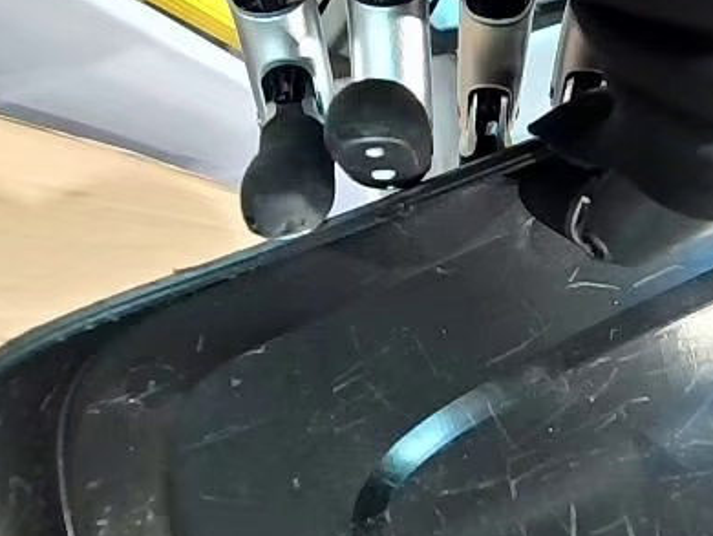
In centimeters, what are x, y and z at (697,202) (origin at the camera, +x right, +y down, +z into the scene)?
(4.7, -0.9, 7.5)

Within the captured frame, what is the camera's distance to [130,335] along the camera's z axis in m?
0.156

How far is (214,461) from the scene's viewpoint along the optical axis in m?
0.161

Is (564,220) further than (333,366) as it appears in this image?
No

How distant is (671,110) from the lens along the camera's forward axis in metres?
0.063

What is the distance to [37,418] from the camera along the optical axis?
15.0 centimetres

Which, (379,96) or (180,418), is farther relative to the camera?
(180,418)

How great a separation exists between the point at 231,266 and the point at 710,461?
0.140m

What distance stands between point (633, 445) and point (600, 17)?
133mm

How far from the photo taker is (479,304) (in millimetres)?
154

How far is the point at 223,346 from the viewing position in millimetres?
158

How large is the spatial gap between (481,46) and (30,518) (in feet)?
0.507

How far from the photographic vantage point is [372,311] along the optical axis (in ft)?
0.511

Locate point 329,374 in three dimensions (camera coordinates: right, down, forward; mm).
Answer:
(-7, 29, 158)

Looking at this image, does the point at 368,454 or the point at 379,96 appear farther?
the point at 368,454

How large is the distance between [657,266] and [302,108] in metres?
0.102

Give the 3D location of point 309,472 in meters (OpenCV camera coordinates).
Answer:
(-0.012, 0.055, 0.160)

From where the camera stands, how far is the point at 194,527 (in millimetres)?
161

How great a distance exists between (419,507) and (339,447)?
28mm

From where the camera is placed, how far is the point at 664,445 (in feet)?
0.505

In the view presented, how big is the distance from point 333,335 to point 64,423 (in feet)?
0.234
